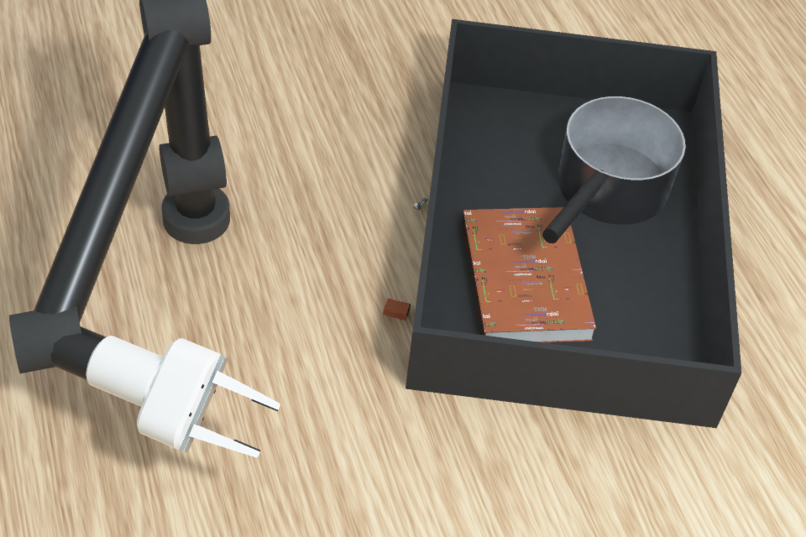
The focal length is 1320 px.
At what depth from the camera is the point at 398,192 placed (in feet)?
6.264

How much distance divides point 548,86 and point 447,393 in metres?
0.601

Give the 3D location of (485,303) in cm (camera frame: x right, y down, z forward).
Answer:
(11.0, 4.6, 174.8)

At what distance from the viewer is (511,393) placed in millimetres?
1669

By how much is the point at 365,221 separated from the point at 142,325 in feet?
1.152

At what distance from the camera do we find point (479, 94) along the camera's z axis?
205.3 centimetres

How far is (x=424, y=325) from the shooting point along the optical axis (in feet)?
5.744

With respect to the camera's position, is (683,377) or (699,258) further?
(699,258)

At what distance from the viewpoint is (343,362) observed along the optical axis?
1.707 metres

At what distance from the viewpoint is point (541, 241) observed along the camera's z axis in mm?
1826

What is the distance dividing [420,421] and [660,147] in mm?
595

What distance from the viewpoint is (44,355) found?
1516mm

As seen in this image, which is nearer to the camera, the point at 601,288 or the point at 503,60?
the point at 601,288

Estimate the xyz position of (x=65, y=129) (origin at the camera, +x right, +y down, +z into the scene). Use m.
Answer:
(-0.497, -0.205, 1.944)

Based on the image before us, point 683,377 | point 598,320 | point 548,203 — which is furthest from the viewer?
point 548,203

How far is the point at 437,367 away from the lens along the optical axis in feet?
5.393

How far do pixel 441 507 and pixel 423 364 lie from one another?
0.179m
